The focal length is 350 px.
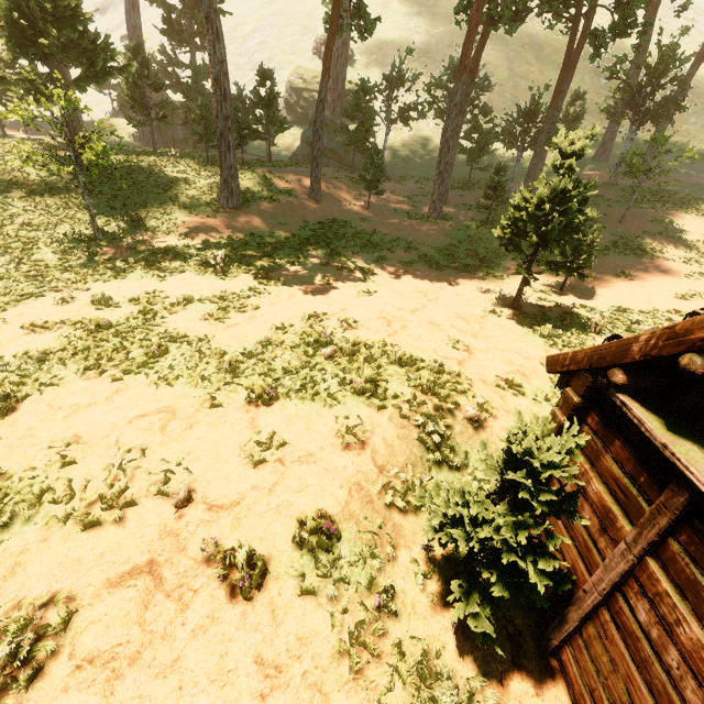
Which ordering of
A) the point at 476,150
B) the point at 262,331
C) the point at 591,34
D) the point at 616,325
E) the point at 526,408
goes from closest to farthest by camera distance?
1. the point at 526,408
2. the point at 262,331
3. the point at 616,325
4. the point at 591,34
5. the point at 476,150

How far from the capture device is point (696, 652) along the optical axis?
10.4ft

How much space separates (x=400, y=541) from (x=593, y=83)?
66583mm

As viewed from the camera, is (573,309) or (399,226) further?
(399,226)

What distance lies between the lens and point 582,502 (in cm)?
482

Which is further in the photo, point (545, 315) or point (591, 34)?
point (591, 34)

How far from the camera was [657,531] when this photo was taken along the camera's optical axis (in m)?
3.58

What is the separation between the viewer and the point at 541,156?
29.4m

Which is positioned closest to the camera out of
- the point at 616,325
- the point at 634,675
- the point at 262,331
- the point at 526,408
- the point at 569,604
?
the point at 634,675

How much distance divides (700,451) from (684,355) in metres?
0.97

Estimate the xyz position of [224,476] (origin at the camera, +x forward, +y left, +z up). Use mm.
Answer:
(6074, 2192, -2154)

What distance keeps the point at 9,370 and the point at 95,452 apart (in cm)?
402

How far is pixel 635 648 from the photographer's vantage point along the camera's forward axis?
380 centimetres

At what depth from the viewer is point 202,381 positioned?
26.1ft

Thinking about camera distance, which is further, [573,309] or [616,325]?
[573,309]

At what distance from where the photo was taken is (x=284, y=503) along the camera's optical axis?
5.86 meters

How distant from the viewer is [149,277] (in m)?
13.5

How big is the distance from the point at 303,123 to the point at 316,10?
1230 inches

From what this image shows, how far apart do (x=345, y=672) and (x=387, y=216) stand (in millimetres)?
23088

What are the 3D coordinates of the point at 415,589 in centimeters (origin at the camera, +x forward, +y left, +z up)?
(551, -99, -371)

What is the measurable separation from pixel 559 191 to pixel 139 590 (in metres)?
14.4

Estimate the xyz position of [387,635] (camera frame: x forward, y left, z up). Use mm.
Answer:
(4855, -493, -3907)

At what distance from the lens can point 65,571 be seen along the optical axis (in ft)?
16.0
